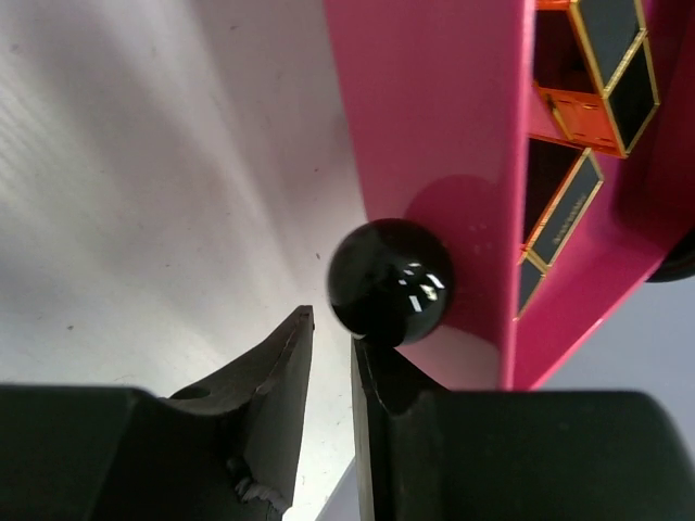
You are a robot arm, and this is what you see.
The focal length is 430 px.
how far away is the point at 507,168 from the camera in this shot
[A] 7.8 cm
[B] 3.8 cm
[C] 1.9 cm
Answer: A
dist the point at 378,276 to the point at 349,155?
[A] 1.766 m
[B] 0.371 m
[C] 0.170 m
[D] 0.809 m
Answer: C
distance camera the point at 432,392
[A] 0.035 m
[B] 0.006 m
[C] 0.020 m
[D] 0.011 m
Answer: A
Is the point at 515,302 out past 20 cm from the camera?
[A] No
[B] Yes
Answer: A
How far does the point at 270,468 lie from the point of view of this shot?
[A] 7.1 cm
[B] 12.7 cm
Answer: A
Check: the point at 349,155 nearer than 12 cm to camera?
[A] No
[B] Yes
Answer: A
